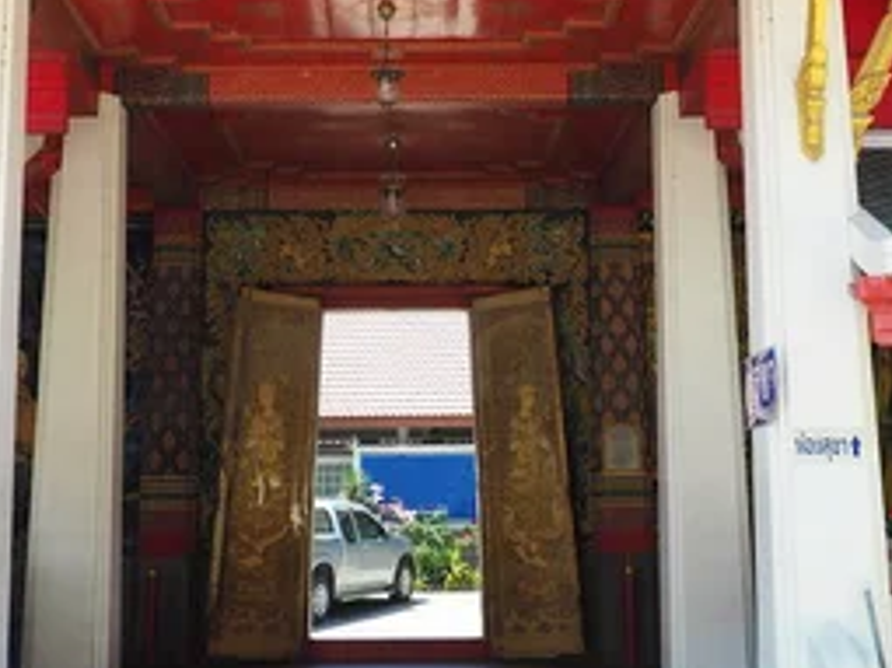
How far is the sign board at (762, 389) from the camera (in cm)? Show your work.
Endpoints: (762, 349), (762, 427)
Actual size: about 26.2 cm
Size in pixels = 427 - 349 = 78 px
Focal length: about 1620 px
Depth = focal length * actual size / size in pixels = 1620 * 26.2 / 78 = 544.2 cm
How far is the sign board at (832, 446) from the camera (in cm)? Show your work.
Endpoints: (793, 445), (862, 448)
Actual size: about 22.4 cm
Size in pixels = sqrt((862 - 793)^2 + (448 - 445)^2) = 69 px
Depth = focal length * actual size / size in pixels = 1620 * 22.4 / 69 = 525.9 cm
